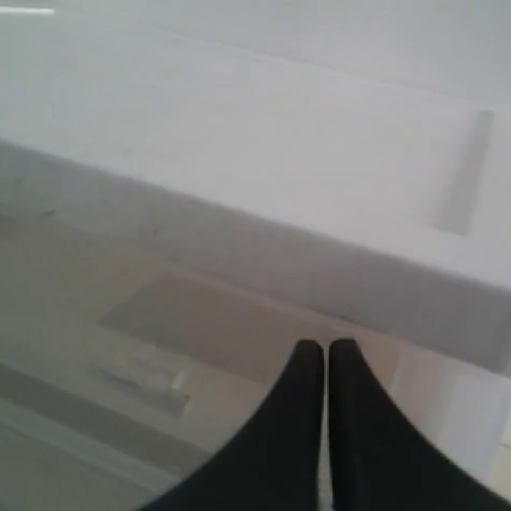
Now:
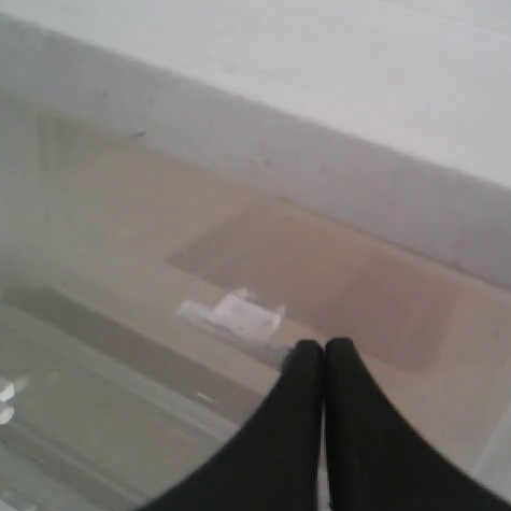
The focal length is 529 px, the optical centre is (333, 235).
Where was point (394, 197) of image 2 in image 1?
[258, 253]
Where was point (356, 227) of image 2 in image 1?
[233, 279]
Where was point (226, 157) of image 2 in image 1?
[122, 229]
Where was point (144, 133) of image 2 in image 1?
[53, 213]
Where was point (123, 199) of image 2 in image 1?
[47, 268]
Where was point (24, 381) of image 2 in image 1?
out of view
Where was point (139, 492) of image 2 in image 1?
out of view
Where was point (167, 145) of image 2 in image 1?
[73, 222]
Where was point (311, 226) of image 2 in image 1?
[199, 281]
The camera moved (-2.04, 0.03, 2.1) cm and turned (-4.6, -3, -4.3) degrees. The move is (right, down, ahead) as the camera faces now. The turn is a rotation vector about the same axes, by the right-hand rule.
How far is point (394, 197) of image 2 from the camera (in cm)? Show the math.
In image 1: (258, 253)
Lens distortion: small
Corrected for the turn = (258, 253) rotated by (4.6, 3, 4.3) degrees = (286, 206)
Disparity in x = 286 - 394 = -108 px
Pixels from centre = 286 - 333 = -47 px
Depth = (focal length * move right - pixels from centre * move ahead) / disparity = (529 * (-2.04) - (-47) * 2.1) / (-108) = (-1079.16 - (-98.7)) / (-108) = -980.46 / (-108) = 9.1 cm
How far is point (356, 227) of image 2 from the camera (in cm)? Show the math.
In image 1: (233, 279)
Lens distortion: small
Corrected for the turn = (233, 279) rotated by (4.6, 3, 4.3) degrees = (260, 230)
Disparity in x = 260 - 356 = -96 px
Pixels from centre = 260 - 333 = -73 px
Depth = (focal length * move right - pixels from centre * move ahead) / disparity = (529 * (-2.04) - (-73) * 2.1) / (-96) = (-1079.16 - (-153.3)) / (-96) = -925.86 / (-96) = 9.6 cm
